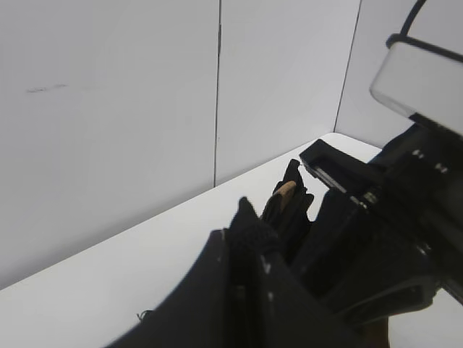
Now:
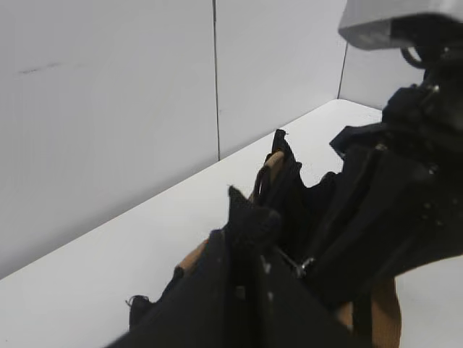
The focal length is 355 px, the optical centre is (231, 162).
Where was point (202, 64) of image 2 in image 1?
[205, 92]
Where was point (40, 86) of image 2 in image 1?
[47, 105]
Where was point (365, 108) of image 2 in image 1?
[360, 144]
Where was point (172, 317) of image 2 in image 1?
on the gripper
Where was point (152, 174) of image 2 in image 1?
[148, 196]
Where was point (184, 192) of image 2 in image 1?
[179, 216]
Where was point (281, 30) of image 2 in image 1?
[282, 65]
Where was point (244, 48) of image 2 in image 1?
[246, 79]
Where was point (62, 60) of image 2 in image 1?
[71, 81]
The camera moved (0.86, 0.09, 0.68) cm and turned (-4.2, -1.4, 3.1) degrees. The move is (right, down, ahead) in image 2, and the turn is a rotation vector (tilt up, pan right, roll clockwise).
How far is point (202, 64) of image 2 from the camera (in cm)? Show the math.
Same point in image 1: (205, 92)
Lens distortion: small
Corrected for the turn = (205, 92) rotated by (4.2, 1.4, -3.1) degrees = (209, 66)
Disparity in x = 209 - 202 = 7 px, too small to triangulate
Depth by eye ≈ 49.2 cm
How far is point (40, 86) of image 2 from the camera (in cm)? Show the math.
Same point in image 1: (47, 105)
Lens distortion: small
Corrected for the turn = (47, 105) rotated by (4.2, 1.4, -3.1) degrees = (52, 89)
Disparity in x = 52 - 40 = 12 px
Pixels from centre = 52 - 231 = -179 px
Depth = (focal length × move right - pixels from centre × move ahead) / disparity = (355 × 0.86 - (-179) × 0.68) / 12 = (305.3 - (-121.72)) / 12 = 427.02 / 12 = 35.6 cm
